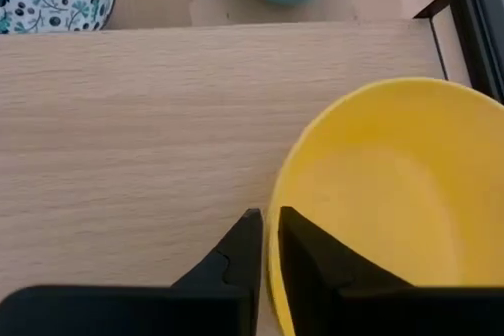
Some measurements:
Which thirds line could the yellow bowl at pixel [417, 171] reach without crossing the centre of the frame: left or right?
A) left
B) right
B
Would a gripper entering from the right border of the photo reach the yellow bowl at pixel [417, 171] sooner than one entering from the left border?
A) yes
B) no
A
